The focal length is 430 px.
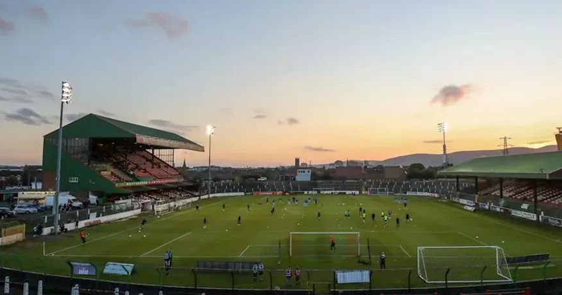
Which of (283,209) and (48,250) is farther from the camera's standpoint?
(283,209)

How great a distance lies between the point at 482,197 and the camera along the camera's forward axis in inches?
2576

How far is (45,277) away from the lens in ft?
76.0

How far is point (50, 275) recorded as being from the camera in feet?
75.9

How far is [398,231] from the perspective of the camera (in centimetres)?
4339

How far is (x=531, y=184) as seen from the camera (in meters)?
71.8

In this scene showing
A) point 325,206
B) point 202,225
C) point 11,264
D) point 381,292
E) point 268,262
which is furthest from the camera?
point 325,206

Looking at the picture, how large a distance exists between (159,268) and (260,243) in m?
17.4

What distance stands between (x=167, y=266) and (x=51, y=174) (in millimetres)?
61723

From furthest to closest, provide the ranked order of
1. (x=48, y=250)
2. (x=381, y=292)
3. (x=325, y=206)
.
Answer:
1. (x=325, y=206)
2. (x=48, y=250)
3. (x=381, y=292)

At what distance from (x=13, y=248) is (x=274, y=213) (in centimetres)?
3330

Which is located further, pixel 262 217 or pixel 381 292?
pixel 262 217

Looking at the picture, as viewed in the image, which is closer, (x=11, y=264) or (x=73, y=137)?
(x=11, y=264)

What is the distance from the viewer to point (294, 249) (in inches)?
1338

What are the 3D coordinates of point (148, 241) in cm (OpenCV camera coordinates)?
(-1153, 835, 3931)

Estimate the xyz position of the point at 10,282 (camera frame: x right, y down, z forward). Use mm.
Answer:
(-13807, 6946, 23496)

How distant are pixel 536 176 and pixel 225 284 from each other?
44937 millimetres

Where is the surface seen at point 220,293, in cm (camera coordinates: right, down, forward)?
(-280, 691, 2075)

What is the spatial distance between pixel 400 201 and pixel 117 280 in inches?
2378

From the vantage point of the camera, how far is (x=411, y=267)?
1043 inches

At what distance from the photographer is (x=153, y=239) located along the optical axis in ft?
134

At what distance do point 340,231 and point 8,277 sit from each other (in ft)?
95.2

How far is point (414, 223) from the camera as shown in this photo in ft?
164
